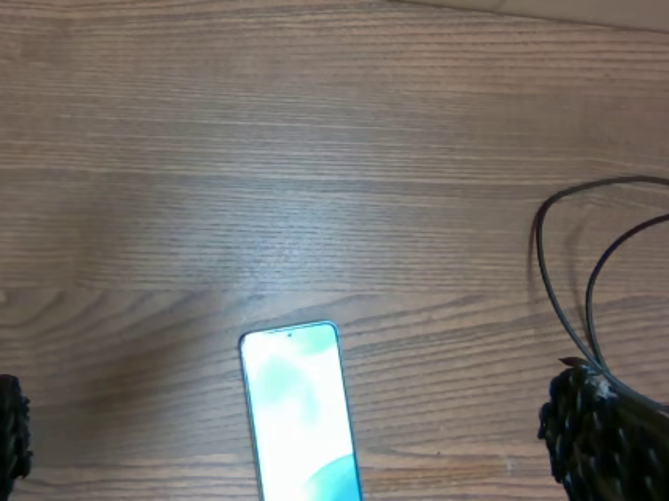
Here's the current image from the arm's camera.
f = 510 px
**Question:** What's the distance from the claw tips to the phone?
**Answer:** Estimated at 301 mm.

